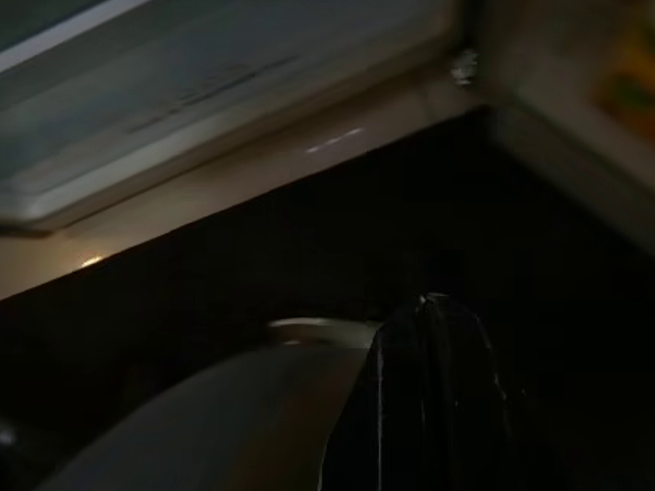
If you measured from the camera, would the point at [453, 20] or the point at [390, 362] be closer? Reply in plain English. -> Measured from the camera, the closer of the point at [453, 20] and the point at [390, 362] is the point at [390, 362].
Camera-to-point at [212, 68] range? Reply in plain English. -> The point at [212, 68] lies at roughly 55.4 cm from the camera.
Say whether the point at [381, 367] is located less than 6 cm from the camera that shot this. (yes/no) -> no
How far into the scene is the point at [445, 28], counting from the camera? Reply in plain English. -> In this image, the depth of the point at [445, 28] is roughly 57.6 cm.
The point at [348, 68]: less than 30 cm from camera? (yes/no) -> no
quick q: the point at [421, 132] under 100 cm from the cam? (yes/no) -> yes
